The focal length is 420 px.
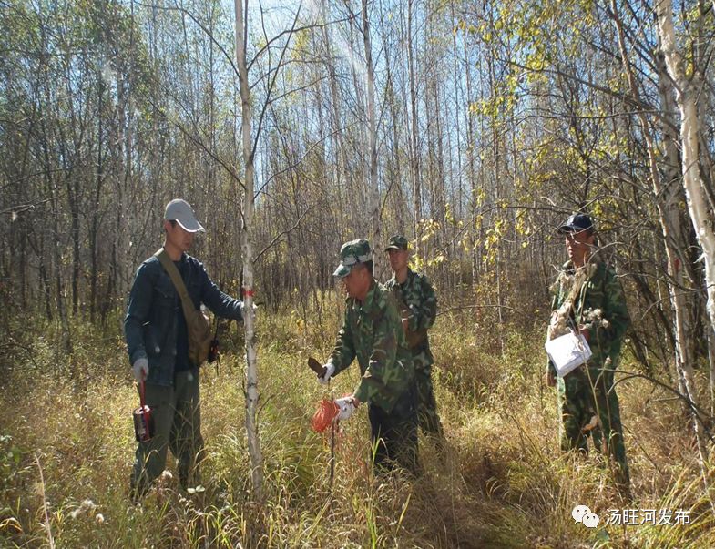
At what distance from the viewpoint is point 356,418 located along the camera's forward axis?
3293 mm

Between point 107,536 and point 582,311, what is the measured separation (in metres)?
2.76

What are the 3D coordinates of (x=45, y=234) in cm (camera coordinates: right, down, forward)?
(-656, -84, 879)

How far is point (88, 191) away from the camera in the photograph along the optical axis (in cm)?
934

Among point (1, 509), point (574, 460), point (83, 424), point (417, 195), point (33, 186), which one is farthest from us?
point (33, 186)

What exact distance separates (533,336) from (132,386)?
5311mm

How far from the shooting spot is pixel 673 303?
254cm

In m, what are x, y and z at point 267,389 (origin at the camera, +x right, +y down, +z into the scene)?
(-0.87, 1.11, 4.03)

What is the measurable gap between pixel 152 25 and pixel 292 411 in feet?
31.1

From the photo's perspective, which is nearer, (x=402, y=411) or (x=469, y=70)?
(x=402, y=411)

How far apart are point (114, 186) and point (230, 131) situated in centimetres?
323

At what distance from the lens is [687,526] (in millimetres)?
1955

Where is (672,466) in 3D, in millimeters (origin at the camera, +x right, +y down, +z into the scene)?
(1876, 1144, 2490)

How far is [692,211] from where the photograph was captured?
1.95 metres

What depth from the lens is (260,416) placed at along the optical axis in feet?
10.8

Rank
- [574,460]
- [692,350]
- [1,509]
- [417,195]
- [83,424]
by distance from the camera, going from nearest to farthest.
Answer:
1. [1,509]
2. [574,460]
3. [83,424]
4. [692,350]
5. [417,195]

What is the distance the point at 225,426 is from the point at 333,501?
137 cm

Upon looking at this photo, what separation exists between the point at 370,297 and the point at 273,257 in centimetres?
1031

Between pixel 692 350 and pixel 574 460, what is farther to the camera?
pixel 692 350

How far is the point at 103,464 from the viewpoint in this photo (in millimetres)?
2842

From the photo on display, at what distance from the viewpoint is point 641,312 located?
4684mm

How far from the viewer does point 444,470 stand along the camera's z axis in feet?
9.01

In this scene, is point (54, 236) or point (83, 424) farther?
point (54, 236)
